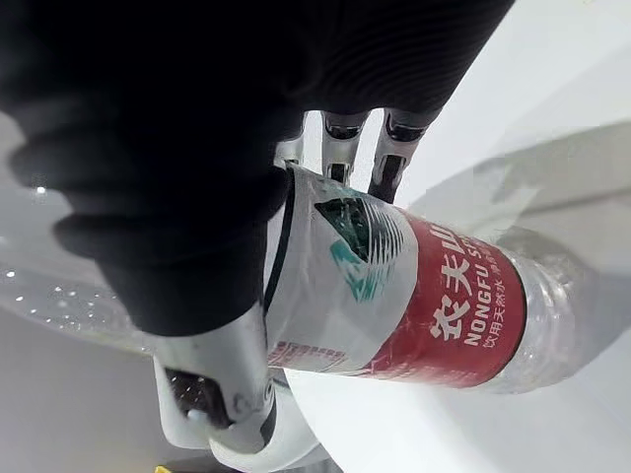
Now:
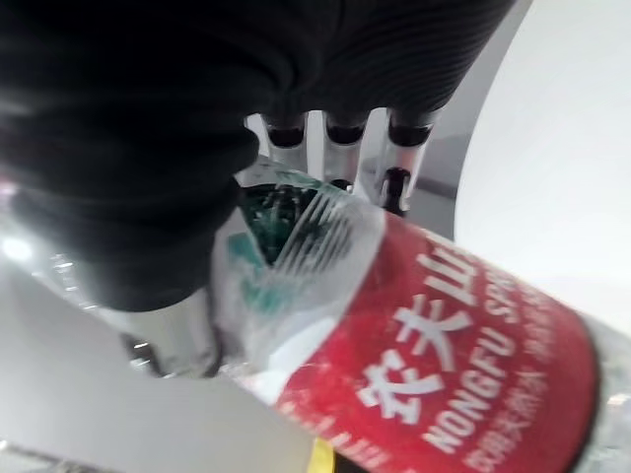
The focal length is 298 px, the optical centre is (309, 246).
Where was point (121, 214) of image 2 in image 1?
on the gripper
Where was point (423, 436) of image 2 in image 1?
moved
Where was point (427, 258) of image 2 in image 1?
moved
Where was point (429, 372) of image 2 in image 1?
moved
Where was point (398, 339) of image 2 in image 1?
moved
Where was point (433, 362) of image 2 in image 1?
moved
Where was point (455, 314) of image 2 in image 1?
moved
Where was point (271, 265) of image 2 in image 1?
moved
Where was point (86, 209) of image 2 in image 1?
on the gripper
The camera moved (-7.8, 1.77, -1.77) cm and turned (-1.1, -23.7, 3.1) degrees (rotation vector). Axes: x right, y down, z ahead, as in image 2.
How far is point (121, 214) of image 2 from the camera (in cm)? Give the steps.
Same point in image 1: it moves with the camera, so can't triangulate
Estimated depth ≈ 5.2 cm
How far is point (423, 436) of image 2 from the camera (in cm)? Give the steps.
Same point in image 1: it moved, so can't triangulate
Estimated depth ≈ 7.9 cm
